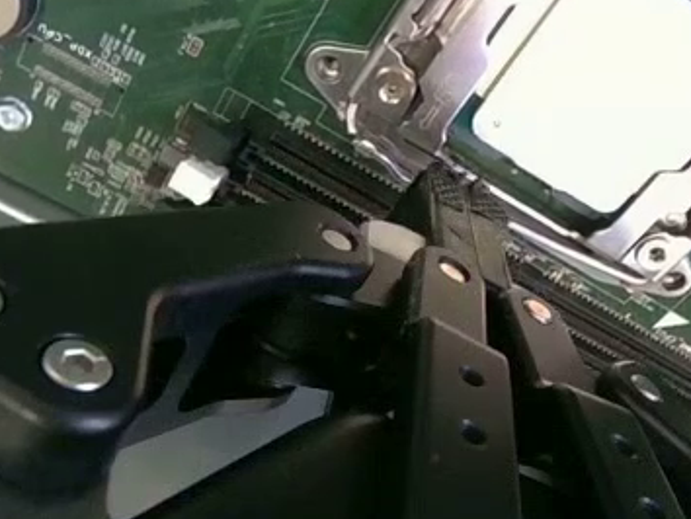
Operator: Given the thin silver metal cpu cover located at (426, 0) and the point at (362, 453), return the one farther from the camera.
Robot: thin silver metal cpu cover located at (426, 0)
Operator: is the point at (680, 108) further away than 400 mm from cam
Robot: no
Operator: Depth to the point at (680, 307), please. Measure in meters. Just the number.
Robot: 0.182
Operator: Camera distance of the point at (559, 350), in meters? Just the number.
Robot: 0.115
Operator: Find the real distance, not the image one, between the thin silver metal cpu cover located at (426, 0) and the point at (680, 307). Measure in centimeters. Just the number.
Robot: 9.7
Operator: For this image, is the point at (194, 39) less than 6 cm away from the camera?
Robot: no
